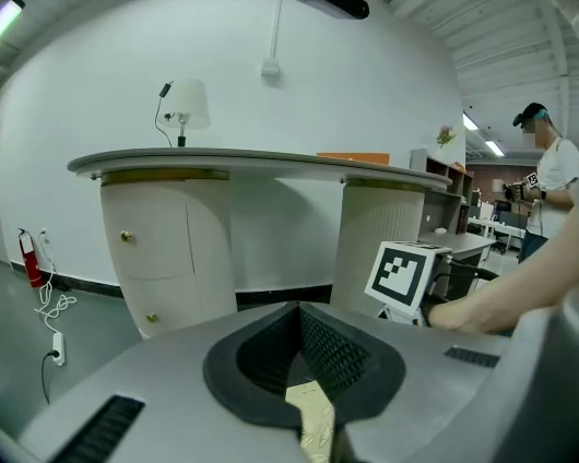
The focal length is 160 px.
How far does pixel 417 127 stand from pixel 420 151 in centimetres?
24.5

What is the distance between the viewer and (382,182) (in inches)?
15.91

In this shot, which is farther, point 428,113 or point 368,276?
point 428,113

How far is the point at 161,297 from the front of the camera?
0.343 m

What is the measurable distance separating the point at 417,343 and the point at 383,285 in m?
0.124

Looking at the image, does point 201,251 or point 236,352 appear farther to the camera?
point 201,251

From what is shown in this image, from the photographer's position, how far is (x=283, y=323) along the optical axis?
3.41 inches

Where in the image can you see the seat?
(316,425)

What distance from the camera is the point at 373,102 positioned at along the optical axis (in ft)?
2.545

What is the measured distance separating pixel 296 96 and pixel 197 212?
781 millimetres

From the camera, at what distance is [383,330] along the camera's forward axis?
0.204ft

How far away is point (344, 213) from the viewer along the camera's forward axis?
21.75 inches

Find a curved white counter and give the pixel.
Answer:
[246, 167]

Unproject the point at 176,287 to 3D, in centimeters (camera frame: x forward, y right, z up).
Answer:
(35.9, -27.9, -14.1)

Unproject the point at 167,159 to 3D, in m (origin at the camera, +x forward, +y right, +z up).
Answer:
(0.237, -0.213, 0.121)

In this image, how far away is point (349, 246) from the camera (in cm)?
54.0

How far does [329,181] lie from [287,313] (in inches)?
33.92

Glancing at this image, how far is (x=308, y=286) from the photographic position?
1.026 meters

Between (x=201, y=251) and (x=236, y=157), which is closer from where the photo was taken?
(x=236, y=157)
